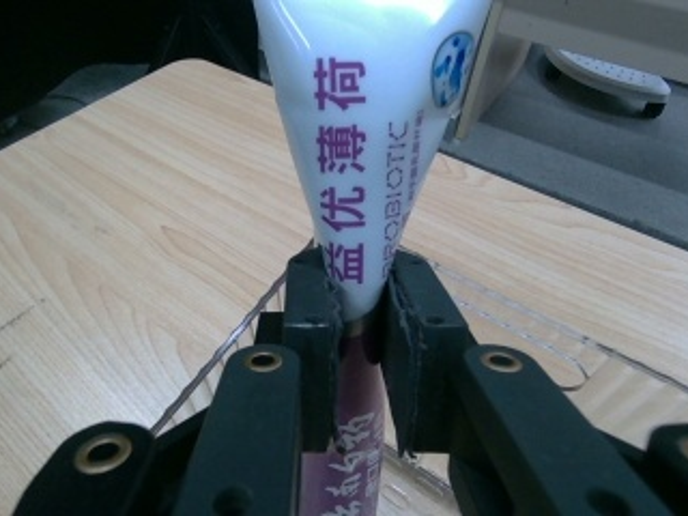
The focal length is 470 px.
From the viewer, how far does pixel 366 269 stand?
0.292ft

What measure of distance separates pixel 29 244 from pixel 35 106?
1461 millimetres

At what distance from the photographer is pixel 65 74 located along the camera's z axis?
1362mm

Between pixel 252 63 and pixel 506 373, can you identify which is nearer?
pixel 506 373

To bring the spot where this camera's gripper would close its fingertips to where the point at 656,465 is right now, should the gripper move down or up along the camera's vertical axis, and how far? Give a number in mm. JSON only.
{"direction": "down", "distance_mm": 19}

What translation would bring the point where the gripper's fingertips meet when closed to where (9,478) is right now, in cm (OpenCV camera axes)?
(-14.6, 8.9, 7.9)

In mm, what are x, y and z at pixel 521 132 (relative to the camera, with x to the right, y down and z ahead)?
(538, -384, 1458)

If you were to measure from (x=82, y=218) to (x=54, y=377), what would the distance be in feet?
0.379

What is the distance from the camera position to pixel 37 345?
234mm

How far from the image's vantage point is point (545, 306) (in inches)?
10.88

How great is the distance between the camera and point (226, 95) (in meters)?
0.405

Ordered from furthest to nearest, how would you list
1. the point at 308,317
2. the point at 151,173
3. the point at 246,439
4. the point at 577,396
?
1. the point at 151,173
2. the point at 577,396
3. the point at 308,317
4. the point at 246,439

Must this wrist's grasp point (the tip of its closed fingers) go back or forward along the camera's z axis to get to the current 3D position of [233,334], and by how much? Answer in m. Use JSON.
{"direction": "forward", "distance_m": 0.124}

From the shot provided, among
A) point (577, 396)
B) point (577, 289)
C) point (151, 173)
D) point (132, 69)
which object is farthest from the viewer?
point (132, 69)

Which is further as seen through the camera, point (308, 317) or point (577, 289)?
point (577, 289)

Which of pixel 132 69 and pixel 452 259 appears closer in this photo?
pixel 452 259

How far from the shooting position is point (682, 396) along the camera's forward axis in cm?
24.5

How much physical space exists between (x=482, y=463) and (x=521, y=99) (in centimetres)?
171.2

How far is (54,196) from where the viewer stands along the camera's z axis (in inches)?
12.07

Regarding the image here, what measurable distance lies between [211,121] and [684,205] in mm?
1349

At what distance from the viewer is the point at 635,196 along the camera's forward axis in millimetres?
1290

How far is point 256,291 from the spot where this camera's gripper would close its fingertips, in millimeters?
163

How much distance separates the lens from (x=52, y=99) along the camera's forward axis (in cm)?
144.9

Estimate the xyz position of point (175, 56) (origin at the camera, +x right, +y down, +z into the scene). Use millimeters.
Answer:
(-479, -571, 1292)

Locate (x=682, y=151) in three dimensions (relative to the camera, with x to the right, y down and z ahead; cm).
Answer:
(100.1, -31.6, 144.4)

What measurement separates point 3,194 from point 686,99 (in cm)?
200.2

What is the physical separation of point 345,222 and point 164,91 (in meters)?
0.383
